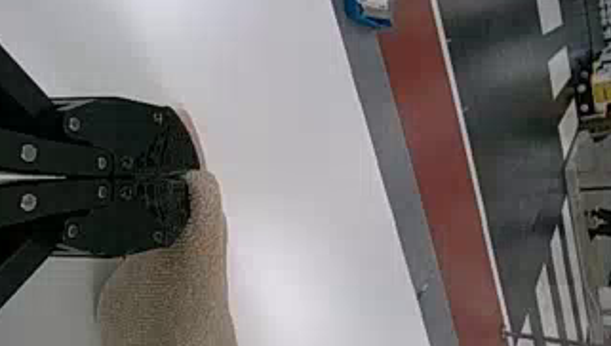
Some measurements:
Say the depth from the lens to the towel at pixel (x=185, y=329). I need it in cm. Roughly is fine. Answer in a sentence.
The towel at pixel (x=185, y=329) is at a depth of 30cm.

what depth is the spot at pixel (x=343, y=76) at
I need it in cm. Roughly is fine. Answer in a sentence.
The distance from the camera to the spot at pixel (x=343, y=76) is 53cm.

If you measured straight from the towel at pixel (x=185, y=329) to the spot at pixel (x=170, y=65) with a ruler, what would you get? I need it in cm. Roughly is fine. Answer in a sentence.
The actual distance between the towel at pixel (x=185, y=329) and the spot at pixel (x=170, y=65) is close to 21cm.

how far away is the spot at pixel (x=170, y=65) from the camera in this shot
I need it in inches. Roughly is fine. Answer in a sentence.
In this image, the depth of the spot at pixel (x=170, y=65) is roughly 14in.

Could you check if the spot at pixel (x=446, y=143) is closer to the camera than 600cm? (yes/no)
yes

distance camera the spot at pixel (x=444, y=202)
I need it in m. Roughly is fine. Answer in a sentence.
The spot at pixel (x=444, y=202) has a depth from the camera of 2.59m.

